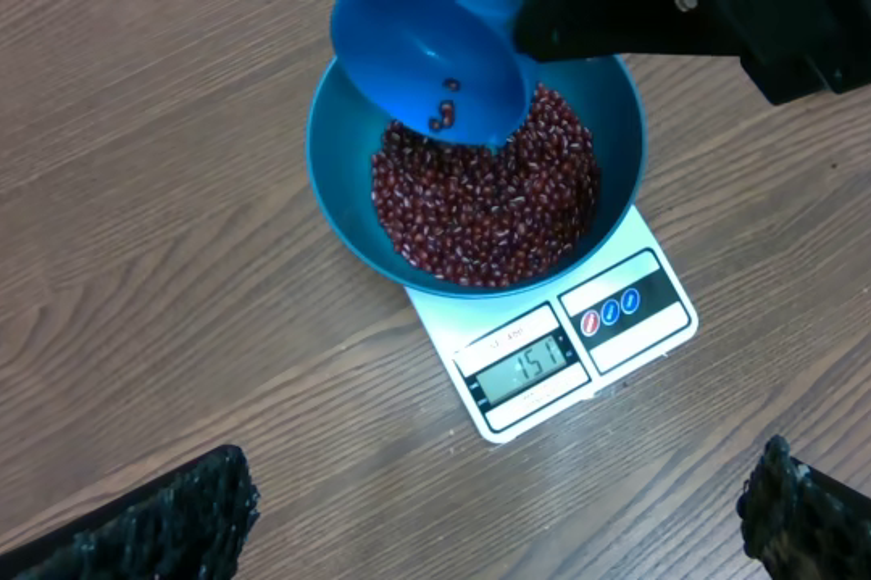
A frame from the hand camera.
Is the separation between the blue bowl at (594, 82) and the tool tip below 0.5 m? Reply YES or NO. YES.
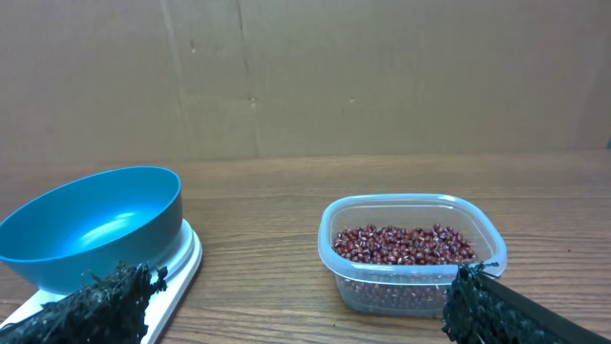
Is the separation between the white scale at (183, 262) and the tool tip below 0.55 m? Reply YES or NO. YES.
